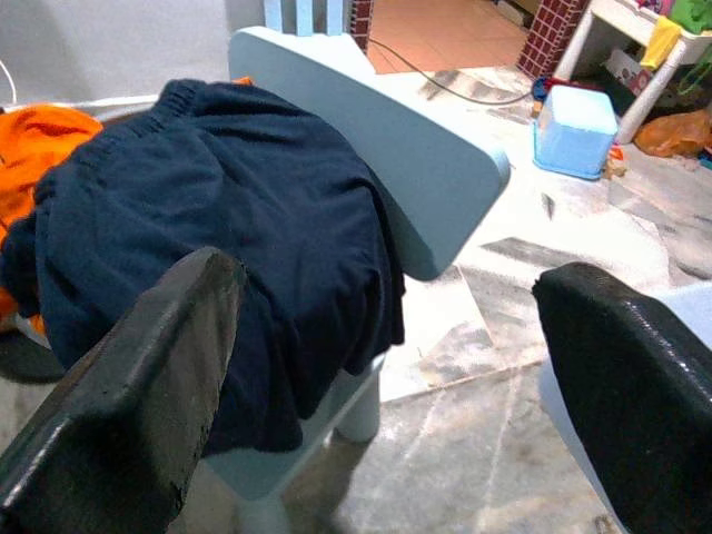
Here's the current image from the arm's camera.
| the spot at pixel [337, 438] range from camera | 85.8 cm. |
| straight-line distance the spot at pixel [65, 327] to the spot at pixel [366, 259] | 21.8 cm. |
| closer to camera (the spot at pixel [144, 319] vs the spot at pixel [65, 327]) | The spot at pixel [144, 319]. |
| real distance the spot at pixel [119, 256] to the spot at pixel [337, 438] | 68.6 cm. |
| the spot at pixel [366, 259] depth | 37.9 cm. |
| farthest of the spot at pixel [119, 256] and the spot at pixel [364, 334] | The spot at pixel [364, 334]. |
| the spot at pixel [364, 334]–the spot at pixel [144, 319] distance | 33.7 cm. |
